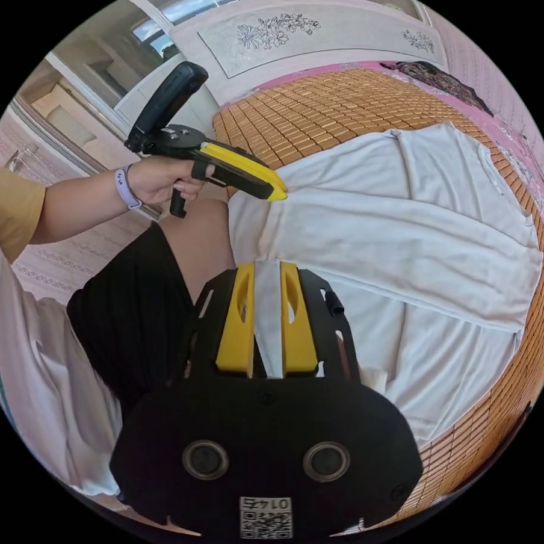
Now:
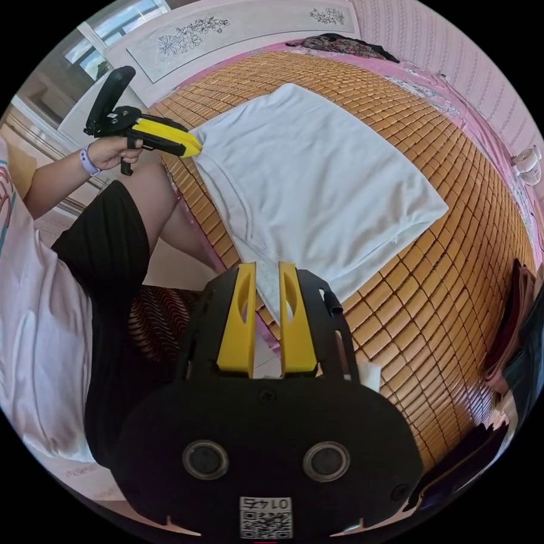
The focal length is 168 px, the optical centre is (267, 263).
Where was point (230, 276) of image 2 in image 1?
on the gripper
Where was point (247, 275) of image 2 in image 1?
moved
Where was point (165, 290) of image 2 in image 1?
hidden
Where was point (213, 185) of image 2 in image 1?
hidden
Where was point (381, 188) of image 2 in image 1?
out of view
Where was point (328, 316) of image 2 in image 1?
on the gripper
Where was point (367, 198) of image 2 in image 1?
out of view
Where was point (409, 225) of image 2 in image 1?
out of view
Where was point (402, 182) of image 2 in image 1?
out of view
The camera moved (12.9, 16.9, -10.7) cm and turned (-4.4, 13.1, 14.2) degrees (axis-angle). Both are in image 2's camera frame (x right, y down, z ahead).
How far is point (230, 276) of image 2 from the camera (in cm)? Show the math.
In image 1: it moves with the camera, so can't triangulate
Depth by eye ~ 10.0 cm
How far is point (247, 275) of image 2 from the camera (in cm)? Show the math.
In image 1: it moved, so can't triangulate
Depth by eye ~ 10.2 cm
